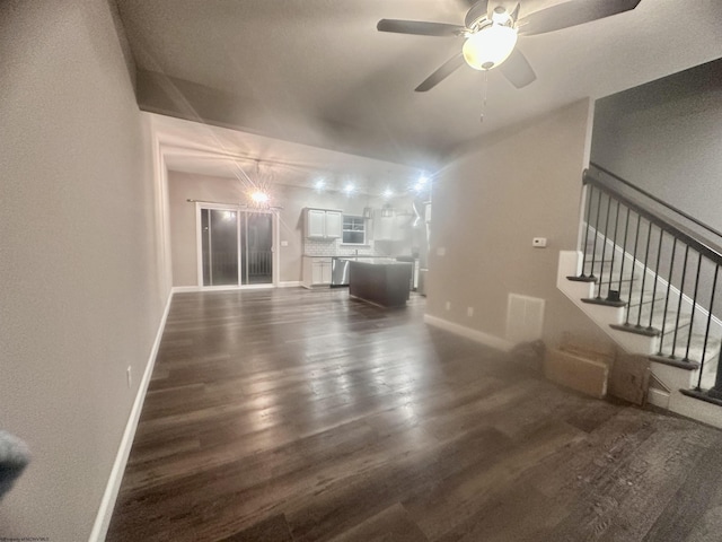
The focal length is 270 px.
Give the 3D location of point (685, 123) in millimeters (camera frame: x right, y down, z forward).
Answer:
(3292, -1494, 2738)

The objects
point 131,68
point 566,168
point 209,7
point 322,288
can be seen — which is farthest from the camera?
point 322,288

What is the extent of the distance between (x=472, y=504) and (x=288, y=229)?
698 cm

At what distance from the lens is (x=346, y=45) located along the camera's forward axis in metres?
1.93

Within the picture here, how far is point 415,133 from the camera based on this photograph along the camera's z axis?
338cm

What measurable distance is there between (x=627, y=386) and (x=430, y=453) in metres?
1.83

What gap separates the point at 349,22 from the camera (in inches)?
67.9

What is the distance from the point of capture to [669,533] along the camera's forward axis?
3.77 ft

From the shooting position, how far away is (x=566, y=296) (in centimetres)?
264

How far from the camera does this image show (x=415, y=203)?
7543 millimetres

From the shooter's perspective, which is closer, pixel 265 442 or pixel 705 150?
pixel 265 442

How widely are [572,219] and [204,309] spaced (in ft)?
17.3

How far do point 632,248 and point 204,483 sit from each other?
458cm

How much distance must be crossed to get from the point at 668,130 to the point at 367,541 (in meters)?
4.47

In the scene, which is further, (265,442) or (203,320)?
(203,320)

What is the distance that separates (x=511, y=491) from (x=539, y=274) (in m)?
2.18

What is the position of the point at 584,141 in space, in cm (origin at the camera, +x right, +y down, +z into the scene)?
(206, -119, 248)

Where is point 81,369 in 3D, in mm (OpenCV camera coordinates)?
(-1008, 356, 974)

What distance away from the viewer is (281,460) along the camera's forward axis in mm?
1481

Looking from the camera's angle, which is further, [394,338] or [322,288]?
[322,288]

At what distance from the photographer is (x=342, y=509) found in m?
1.21

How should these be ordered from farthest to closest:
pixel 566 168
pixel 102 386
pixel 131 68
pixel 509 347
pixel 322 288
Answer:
pixel 322 288 → pixel 509 347 → pixel 566 168 → pixel 131 68 → pixel 102 386

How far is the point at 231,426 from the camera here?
1738 millimetres
